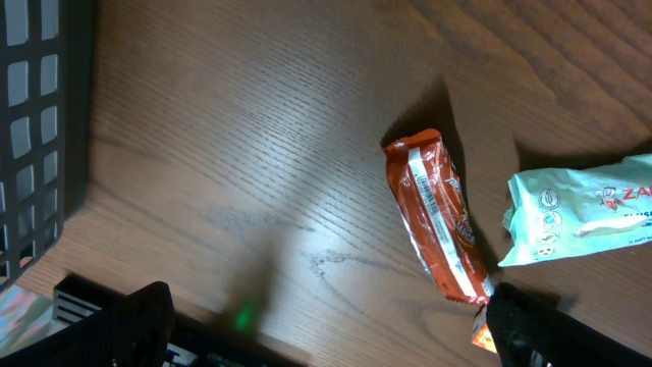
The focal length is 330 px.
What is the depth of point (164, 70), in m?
0.253
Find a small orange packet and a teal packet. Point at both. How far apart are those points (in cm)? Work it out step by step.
Small orange packet: at (422, 176), depth: about 23.3 cm
Teal packet: at (578, 214), depth: about 21.3 cm
Gap in the image plane: about 10.0 cm
Depth gap = 23.3 - 21.3 = 2.0 cm
Distance = sqrt(gap in the image plane^2 + depth gap^2) = sqrt(10.0^2 + 2.0^2) = 10.2 cm
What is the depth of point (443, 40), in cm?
21.7
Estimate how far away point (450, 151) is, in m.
0.251
